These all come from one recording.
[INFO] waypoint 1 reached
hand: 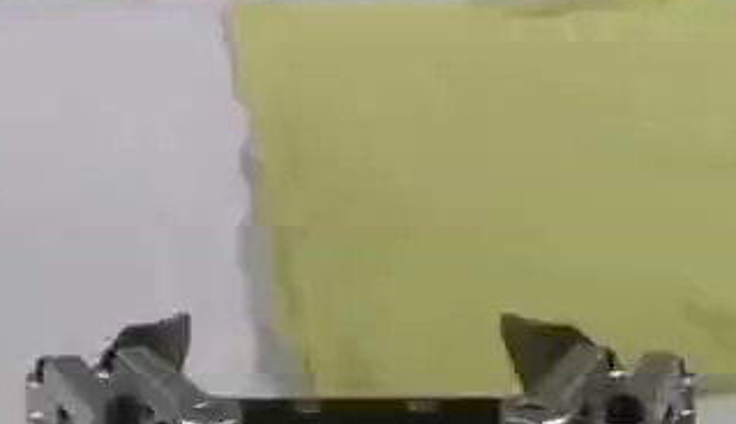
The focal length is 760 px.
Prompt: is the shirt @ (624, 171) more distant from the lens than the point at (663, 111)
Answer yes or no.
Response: no

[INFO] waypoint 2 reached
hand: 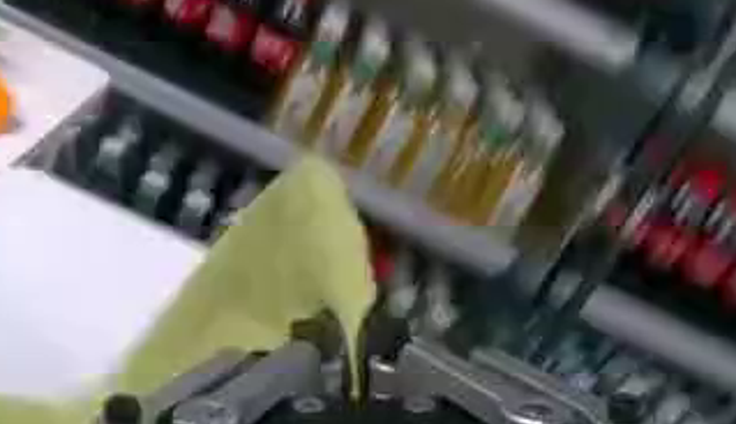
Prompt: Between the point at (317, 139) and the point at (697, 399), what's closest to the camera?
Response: The point at (317, 139).

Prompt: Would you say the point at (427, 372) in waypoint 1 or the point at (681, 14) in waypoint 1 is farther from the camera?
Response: The point at (681, 14) in waypoint 1 is farther.

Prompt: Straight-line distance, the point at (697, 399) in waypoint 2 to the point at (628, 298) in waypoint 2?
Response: That's roughly 0.355 meters.

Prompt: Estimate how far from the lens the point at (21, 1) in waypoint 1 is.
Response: Around 0.572 meters.

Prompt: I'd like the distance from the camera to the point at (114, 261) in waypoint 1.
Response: 0.311 meters.

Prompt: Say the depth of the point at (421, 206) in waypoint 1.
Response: I'd estimate 0.360 meters.

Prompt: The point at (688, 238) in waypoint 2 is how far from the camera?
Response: The camera is 1.246 meters from the point at (688, 238) in waypoint 2.

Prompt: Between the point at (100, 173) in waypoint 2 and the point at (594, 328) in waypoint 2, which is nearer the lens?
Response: It's the point at (100, 173) in waypoint 2.

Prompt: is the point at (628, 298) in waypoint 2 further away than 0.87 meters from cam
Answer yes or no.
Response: yes

